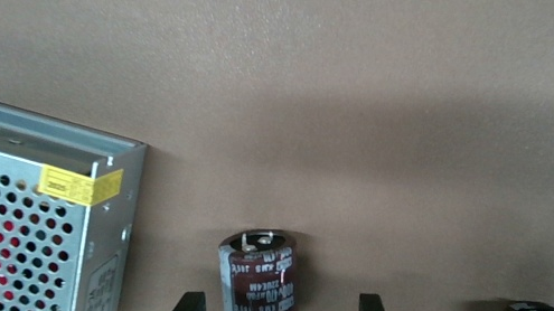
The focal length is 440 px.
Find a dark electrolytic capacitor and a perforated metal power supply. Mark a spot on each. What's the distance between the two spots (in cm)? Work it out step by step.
Dark electrolytic capacitor: pixel (261, 299), depth ≈ 15.6 cm
Perforated metal power supply: pixel (25, 274), depth ≈ 15.5 cm
Offset in the image plane ≈ 8.6 cm
Depth offset = 15.6 - 15.5 = 0.1 cm
Total distance = √(offset in the image plane² + depth offset²) = √(8.6² + 0.1²) = 8.6 cm
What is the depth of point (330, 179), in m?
0.176
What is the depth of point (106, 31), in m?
0.172
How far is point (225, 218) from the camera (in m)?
0.183
